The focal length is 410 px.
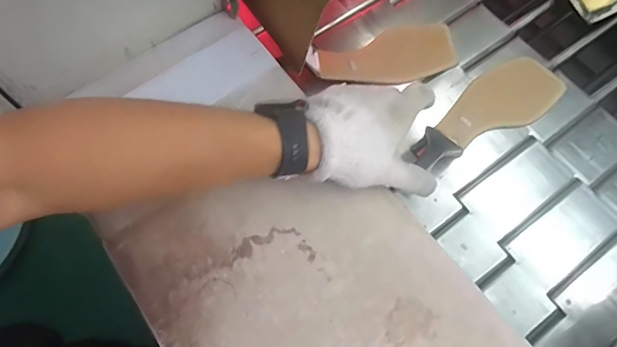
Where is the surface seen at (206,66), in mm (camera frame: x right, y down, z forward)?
(-111, -116, 432)

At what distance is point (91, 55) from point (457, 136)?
40.8 cm

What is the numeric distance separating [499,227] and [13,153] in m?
0.45

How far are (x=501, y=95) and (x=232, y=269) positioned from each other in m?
0.38

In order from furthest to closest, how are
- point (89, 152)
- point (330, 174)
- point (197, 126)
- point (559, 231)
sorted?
point (559, 231) → point (330, 174) → point (197, 126) → point (89, 152)

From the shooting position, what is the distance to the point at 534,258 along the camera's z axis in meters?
0.46

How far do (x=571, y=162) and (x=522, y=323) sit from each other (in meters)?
0.19

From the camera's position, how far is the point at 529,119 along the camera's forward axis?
0.51 m

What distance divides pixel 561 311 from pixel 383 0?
1.359ft

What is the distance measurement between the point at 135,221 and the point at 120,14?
21.0cm

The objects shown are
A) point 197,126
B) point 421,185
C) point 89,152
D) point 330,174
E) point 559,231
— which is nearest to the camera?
point 89,152

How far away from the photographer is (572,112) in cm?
52.1

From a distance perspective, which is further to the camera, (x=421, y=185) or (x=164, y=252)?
(x=421, y=185)

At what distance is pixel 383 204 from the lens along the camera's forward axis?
15.58 inches

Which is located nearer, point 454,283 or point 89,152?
point 89,152

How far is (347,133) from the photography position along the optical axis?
35.3 cm

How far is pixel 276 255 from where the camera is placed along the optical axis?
14.78 inches

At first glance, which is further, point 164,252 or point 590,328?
point 590,328

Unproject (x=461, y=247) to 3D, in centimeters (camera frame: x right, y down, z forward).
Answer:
(15.4, 7.5, 45.1)

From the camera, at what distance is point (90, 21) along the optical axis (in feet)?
1.23

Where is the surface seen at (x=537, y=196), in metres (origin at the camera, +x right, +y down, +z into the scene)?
(0.247, 0.023, 0.485)

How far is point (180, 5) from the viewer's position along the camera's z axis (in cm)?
42.6

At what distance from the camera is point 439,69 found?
1.712 feet
